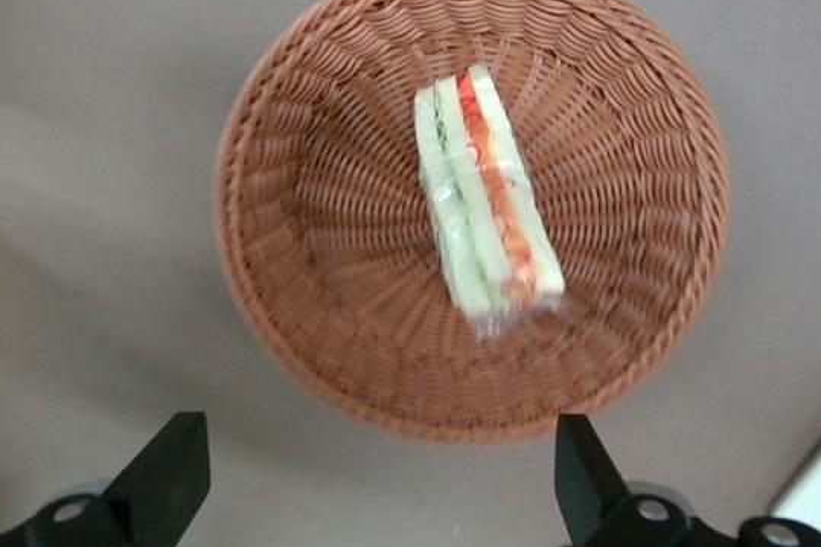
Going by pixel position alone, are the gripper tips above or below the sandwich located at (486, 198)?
Below.
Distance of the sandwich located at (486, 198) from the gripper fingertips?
Roughly 150 millimeters.
